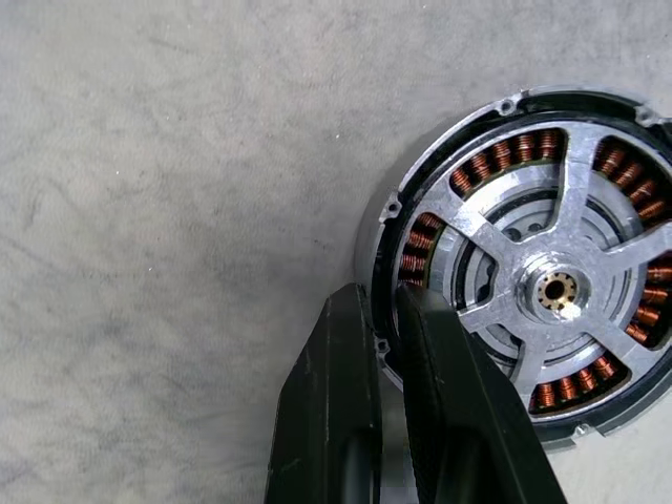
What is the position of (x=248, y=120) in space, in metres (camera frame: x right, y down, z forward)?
(-0.021, -0.033, 0.104)

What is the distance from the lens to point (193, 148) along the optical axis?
102 mm

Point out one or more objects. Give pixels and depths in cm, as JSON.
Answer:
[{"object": "spoked rotor", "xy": [552, 290], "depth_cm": 10.1}, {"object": "motor housing", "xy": [525, 284], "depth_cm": 9.8}]

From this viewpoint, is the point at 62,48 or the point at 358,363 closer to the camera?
the point at 358,363

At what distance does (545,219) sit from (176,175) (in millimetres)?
91

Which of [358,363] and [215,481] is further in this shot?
[215,481]

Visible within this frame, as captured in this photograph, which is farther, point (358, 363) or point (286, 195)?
point (286, 195)

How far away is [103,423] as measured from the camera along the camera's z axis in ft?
0.35

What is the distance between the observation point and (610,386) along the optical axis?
11.2 cm

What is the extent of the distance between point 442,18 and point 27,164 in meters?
0.11

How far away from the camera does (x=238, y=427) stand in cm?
11.4

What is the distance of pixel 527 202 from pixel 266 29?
0.08 meters

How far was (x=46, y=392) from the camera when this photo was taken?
104mm

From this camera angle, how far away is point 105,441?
10.8cm

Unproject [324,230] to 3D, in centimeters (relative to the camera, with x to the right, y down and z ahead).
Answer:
(-0.2, -0.6, 11.2)

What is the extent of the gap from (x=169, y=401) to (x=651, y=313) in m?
0.13

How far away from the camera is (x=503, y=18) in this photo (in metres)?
0.12

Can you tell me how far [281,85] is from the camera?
0.10 meters
